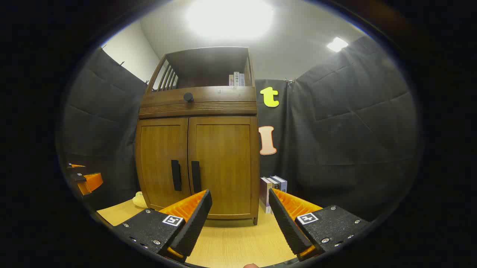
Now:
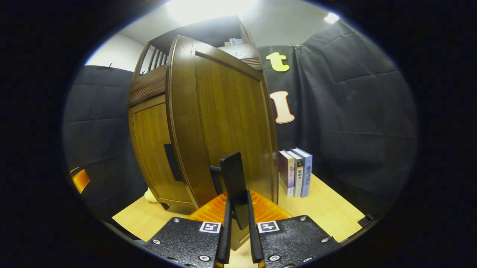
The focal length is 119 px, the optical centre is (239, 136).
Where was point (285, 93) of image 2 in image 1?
[271, 128]
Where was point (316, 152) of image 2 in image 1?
[292, 180]
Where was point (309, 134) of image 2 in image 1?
[287, 165]
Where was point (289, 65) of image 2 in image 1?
[279, 101]
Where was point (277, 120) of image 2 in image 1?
[261, 152]
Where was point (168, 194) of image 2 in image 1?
[161, 201]
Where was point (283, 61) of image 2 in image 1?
[274, 96]
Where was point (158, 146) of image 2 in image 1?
[162, 160]
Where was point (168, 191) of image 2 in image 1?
[163, 199]
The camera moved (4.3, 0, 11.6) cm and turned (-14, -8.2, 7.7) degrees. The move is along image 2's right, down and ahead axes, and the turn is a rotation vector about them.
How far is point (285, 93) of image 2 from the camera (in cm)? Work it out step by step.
Same point in image 1: (271, 128)
Lens distortion: too large to triangulate
Estimated depth ~ 94.5 cm
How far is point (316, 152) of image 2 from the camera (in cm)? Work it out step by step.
Same point in image 1: (292, 180)
Lens distortion: too large to triangulate
Estimated depth ~ 76.7 cm
